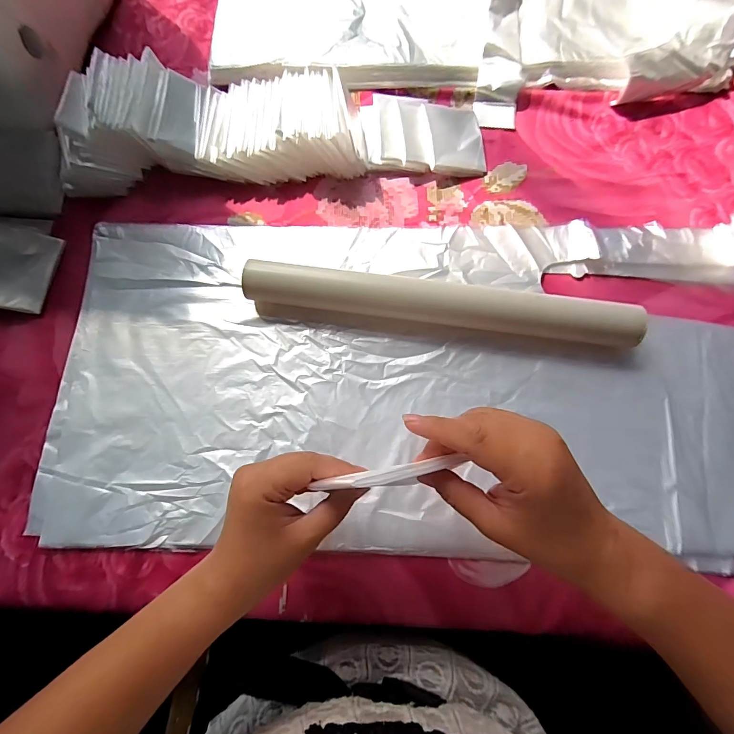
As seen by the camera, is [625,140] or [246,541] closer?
[246,541]

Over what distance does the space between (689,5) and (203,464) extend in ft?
2.358

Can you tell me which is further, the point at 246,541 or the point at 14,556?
the point at 14,556

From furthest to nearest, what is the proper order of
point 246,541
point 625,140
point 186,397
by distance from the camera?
point 625,140, point 186,397, point 246,541

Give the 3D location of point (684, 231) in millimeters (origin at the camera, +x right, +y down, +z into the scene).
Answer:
(324, -138, 385)

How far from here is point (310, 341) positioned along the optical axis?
0.368 meters

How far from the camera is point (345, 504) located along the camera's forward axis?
0.818 ft

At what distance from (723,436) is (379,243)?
363 mm

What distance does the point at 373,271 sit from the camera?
1.248 feet

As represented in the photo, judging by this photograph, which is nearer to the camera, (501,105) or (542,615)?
(542,615)

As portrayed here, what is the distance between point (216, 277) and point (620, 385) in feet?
1.341

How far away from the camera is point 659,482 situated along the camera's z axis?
32.8cm

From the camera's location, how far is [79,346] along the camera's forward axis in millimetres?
371

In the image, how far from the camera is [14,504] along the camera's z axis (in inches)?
13.34

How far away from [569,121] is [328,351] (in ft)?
1.248

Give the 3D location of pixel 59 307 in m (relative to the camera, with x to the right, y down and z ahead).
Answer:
(-0.309, -0.060, 0.380)

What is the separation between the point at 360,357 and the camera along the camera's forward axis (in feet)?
1.188

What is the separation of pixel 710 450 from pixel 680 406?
0.043 meters

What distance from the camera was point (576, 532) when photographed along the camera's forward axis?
20.3 cm

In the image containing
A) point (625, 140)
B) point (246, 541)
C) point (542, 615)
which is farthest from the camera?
point (625, 140)

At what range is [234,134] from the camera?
0.387 m

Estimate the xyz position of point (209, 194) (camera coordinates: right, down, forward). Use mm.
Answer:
(-173, -191, 417)

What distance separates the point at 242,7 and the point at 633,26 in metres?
0.463
